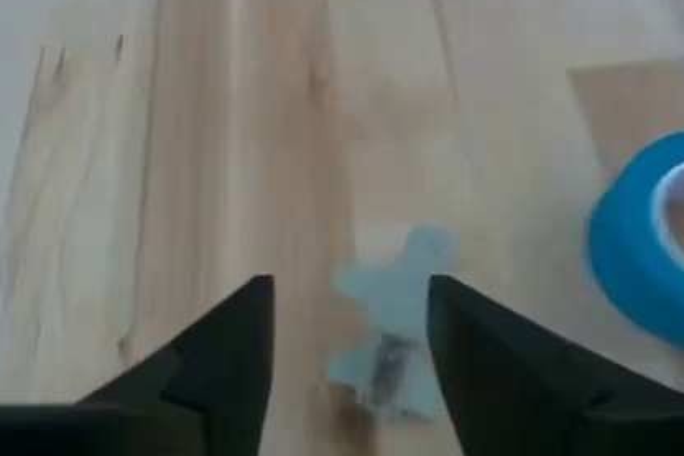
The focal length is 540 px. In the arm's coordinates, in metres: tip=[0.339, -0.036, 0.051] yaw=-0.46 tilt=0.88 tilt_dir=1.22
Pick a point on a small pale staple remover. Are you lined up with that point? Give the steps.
Small pale staple remover: at (385, 321)
Where the gripper would land if it went straight down: (365, 368)
Offset right in the picture ≈ 0.006 m
Offset up in the picture ≈ 0.012 m
Picture right, in the arm's axes = (cos(yaw), sin(yaw)) = (cos(-0.46), sin(-0.46)) = (0.896, -0.444)
Picture up, in the arm's axes = (-sin(yaw), cos(yaw)) = (0.444, 0.896)
Move = offset right × picture right + offset up × picture up = 0.006 × (0.896, -0.444) + 0.012 × (0.444, 0.896) = (0.011, 0.008) m
Goal = tip + move = (0.339, -0.036) + (0.011, 0.008) = (0.350, -0.028) m
Distance to move = √(0.011² + 0.008²) = 0.014 m
Lined up (within 0.02 m)? 0.014 < 0.02, so yes
